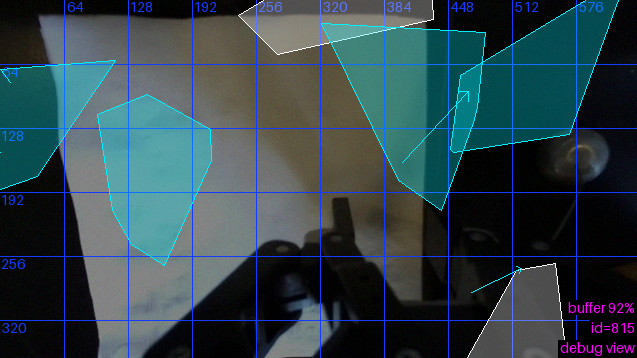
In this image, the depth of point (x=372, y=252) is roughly 177 millimeters.
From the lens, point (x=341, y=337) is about 86 millimeters away.
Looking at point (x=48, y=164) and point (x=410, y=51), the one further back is point (x=48, y=164).
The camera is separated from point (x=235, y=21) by 157 millimeters.
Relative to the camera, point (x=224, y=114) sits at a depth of 167 millimeters.
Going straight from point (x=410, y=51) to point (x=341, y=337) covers 125 millimeters.
